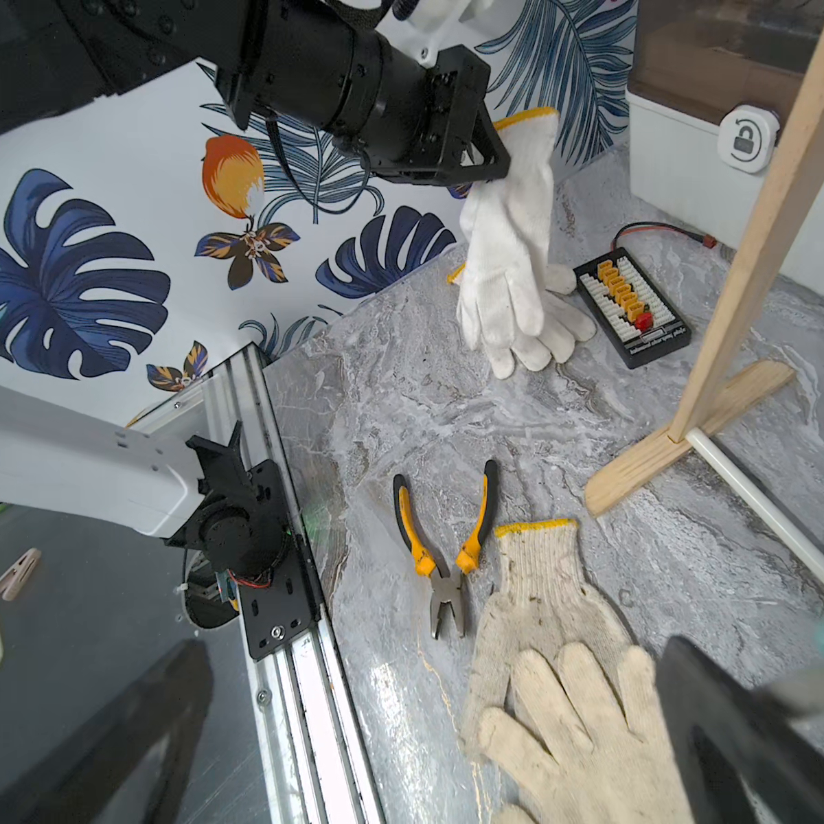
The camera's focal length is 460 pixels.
- the pliers fingertip range: 341 millimeters.
- TCP to the cream glove at pixel (601, 774) along tool axis: 121 millimeters.
- the cream glove at pixel (601, 774) left-right relation to gripper: Right.
- Wrist camera up/down from the tool axis toward the cream glove at pixel (601, 774): Down.
